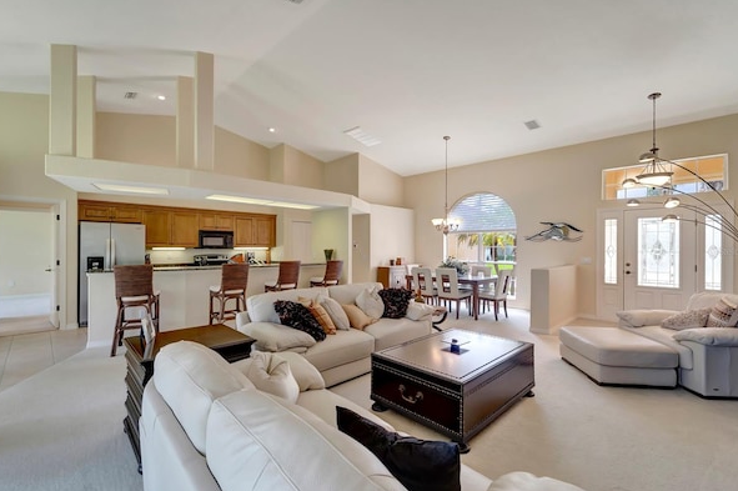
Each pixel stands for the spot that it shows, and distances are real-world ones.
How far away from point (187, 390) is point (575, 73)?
5.29m

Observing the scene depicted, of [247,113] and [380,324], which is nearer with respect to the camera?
[380,324]

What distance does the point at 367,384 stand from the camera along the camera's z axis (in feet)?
10.5

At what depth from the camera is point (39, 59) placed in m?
4.17

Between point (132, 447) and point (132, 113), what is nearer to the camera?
point (132, 447)

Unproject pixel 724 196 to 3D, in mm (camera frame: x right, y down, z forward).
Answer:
(5381, -731, 5175)

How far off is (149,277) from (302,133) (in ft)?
14.2

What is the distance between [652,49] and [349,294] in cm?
442

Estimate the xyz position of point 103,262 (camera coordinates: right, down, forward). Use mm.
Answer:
(-4702, 314, 5814)

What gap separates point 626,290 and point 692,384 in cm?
330

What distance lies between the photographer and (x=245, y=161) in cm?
794

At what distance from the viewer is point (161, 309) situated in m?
4.92

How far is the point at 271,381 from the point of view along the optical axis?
1.68m

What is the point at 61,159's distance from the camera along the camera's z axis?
3961 millimetres

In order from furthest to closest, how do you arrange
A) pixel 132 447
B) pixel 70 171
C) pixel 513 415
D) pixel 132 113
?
1. pixel 132 113
2. pixel 70 171
3. pixel 513 415
4. pixel 132 447

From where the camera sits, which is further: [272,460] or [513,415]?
[513,415]

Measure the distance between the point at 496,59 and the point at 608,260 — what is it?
428cm

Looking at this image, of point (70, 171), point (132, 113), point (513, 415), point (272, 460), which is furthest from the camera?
point (132, 113)

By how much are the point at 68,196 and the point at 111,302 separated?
2.37 meters

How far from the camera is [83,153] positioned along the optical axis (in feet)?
16.9

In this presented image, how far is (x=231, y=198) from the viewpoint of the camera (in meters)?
5.68

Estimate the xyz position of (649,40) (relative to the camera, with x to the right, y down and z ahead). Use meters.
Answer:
(3.02, -2.20, 3.69)

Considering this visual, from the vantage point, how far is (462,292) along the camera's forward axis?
623cm
